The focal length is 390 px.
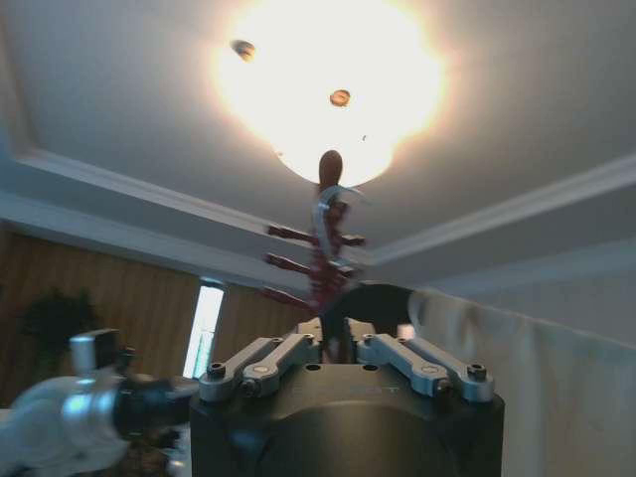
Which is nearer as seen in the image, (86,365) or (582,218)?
(86,365)

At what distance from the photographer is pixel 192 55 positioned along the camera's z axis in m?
1.948

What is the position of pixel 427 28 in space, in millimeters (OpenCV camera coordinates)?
(484, -904, 1642)

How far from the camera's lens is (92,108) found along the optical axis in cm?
244.7

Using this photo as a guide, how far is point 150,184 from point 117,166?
0.317 metres

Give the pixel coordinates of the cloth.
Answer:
[517, 378]

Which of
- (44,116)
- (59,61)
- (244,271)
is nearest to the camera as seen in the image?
(59,61)

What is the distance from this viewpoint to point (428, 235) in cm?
364.1

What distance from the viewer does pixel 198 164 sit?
2.967 m

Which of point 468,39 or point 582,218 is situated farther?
point 582,218

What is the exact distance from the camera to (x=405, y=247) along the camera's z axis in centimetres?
388.2

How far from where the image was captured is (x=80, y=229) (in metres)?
3.817

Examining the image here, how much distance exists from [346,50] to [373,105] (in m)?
0.401

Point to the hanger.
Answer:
(363, 299)

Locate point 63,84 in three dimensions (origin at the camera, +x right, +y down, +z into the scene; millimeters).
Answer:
(-1472, -916, 2262)

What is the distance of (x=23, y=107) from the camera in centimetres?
251.7

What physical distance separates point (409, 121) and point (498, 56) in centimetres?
58.4

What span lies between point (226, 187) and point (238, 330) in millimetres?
2398

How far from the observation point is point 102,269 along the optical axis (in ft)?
14.275
